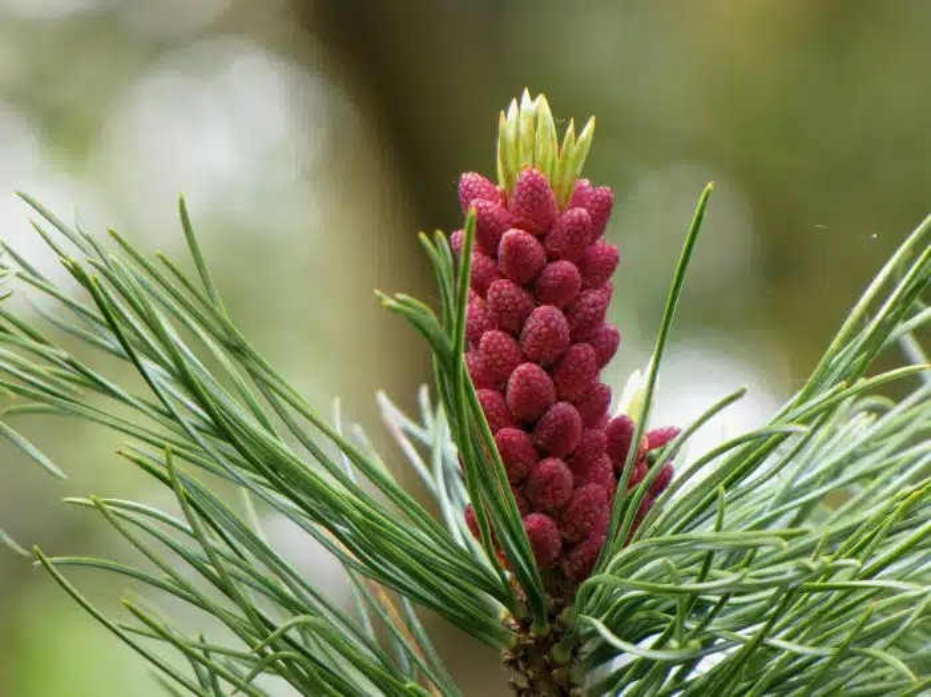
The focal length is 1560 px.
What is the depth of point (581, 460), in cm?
19.3
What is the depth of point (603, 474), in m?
0.194
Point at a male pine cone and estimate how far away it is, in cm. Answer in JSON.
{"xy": [551, 362], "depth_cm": 18.9}
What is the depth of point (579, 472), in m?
0.194
